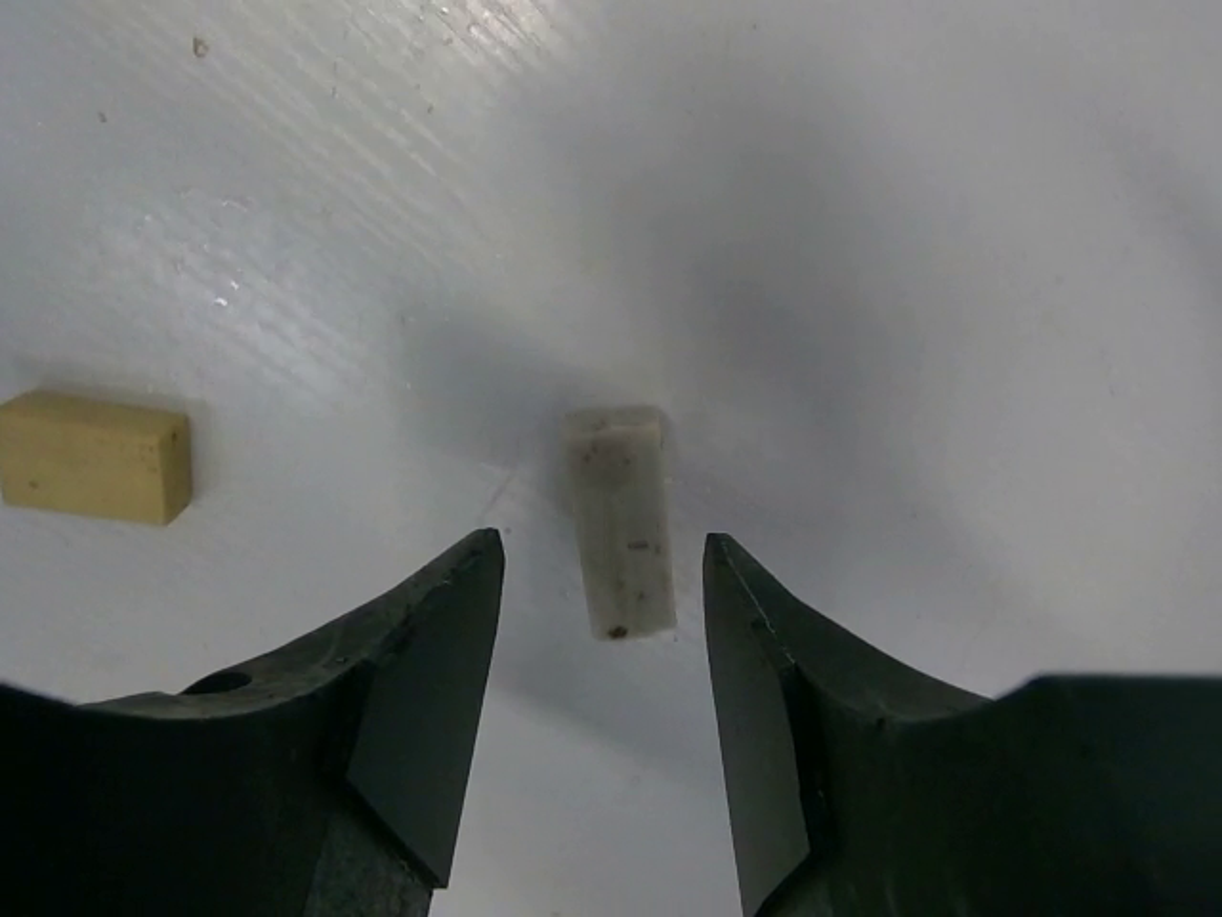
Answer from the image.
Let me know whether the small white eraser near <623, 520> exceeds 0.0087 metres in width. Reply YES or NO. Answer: YES.
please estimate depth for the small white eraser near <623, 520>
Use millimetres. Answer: 161
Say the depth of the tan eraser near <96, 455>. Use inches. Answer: 5.9
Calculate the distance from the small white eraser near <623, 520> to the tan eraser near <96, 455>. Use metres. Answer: 0.107
